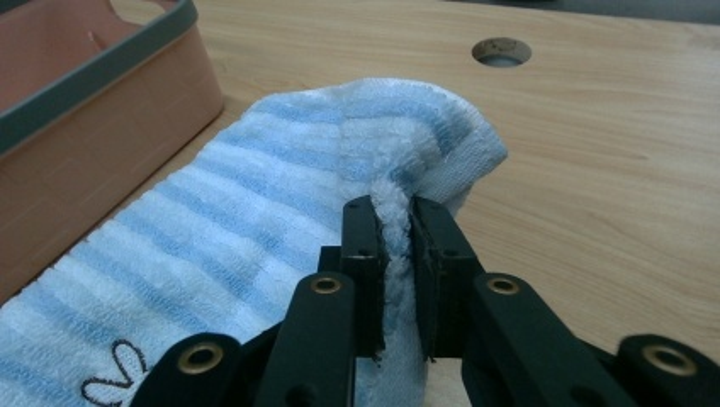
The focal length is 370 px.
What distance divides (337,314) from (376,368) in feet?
0.10

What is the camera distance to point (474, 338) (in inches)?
2.83

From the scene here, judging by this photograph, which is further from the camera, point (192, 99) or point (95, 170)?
point (192, 99)

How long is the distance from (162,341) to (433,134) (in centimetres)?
9.6

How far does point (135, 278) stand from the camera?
11.1cm

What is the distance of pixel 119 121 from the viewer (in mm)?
231

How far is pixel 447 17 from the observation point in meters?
0.37

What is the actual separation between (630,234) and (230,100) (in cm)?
30.5

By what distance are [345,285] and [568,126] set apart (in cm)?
24.2

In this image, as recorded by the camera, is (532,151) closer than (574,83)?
Yes

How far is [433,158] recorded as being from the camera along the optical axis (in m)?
0.12

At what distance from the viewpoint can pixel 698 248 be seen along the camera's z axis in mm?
185

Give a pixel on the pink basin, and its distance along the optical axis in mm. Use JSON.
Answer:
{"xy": [75, 128], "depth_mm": 209}

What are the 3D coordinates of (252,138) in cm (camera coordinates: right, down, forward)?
(-4.9, -3.0, 16.8)

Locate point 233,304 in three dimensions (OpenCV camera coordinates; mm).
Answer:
(-36, 29, 104)

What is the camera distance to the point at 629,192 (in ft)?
0.69

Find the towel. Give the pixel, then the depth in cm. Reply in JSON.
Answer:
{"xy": [281, 211], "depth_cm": 13.1}

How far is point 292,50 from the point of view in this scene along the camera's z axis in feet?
1.19
